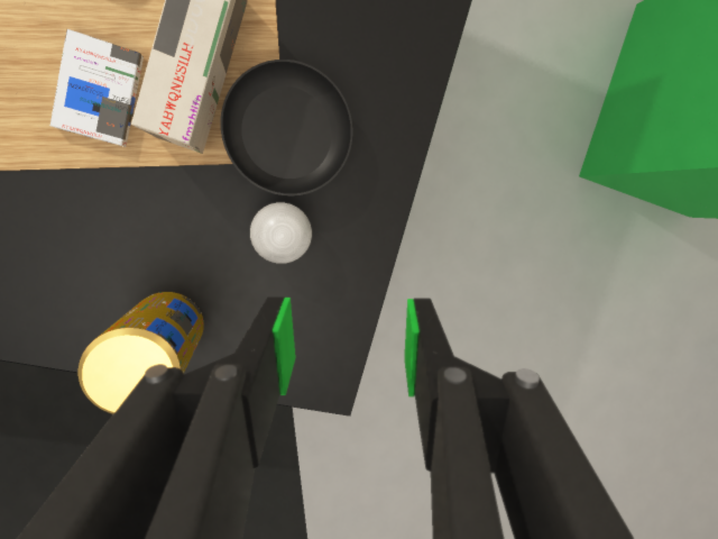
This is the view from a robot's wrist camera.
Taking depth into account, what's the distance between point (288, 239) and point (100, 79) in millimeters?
206 mm
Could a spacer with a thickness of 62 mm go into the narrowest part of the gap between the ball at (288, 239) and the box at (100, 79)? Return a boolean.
true
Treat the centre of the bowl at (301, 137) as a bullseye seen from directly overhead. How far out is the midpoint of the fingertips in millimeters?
100 mm
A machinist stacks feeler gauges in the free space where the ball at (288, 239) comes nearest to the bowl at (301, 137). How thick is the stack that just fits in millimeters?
7 mm
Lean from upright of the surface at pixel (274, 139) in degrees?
90 deg
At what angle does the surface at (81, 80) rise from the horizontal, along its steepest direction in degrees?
0 deg
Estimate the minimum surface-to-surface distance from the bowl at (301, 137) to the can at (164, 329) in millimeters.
127 mm
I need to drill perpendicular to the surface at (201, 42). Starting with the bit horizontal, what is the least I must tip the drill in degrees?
90 deg
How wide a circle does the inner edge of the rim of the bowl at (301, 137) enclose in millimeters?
113 mm
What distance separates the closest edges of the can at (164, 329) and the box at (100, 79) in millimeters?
135 mm
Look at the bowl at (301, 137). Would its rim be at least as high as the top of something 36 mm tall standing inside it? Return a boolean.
false
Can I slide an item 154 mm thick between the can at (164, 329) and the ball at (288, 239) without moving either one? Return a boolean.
false
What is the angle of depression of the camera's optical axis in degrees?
74 deg
